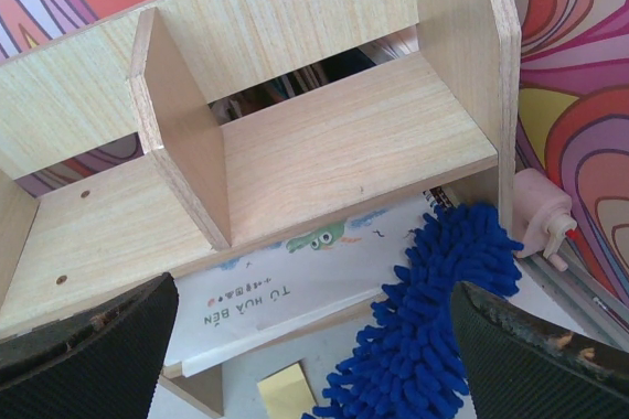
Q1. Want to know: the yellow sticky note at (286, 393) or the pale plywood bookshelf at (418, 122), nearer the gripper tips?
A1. The pale plywood bookshelf.

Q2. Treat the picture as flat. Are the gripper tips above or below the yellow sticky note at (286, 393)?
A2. Above.

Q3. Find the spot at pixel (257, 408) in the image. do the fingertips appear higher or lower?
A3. Higher.

